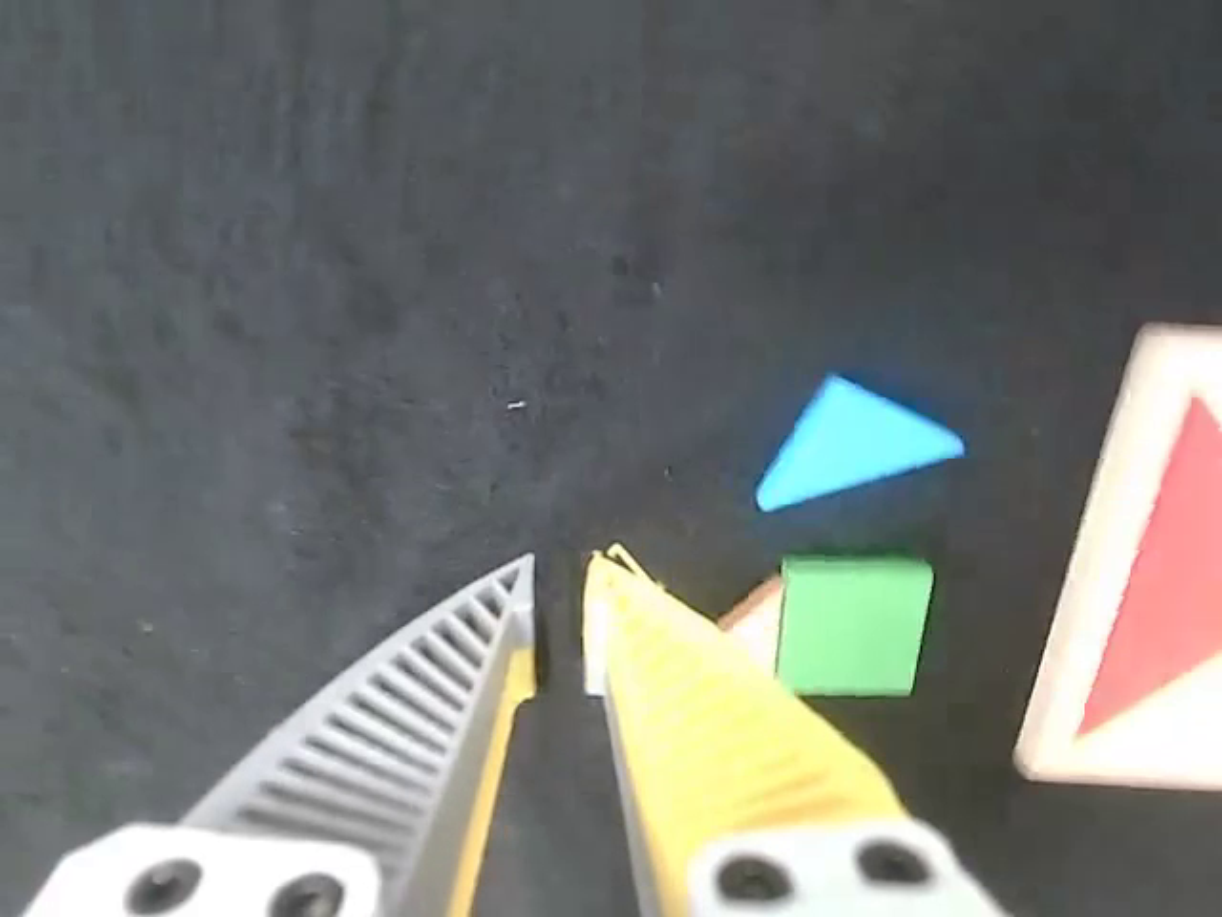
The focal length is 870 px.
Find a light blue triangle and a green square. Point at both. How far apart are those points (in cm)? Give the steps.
Light blue triangle: at (854, 446), depth ~ 19.3 cm
Green square: at (854, 623), depth ~ 20.9 cm
Difference in the image plane ~ 4.3 cm
Depth difference = 20.9 - 19.3 = 1.6 cm
Total distance = sqrt(difference in the image plane**2 + depth difference**2) = sqrt(4.3**2 + 1.6**2) = 4.6 cm
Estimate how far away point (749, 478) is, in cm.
20.2
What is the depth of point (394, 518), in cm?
20.6
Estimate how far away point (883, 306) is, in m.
0.188
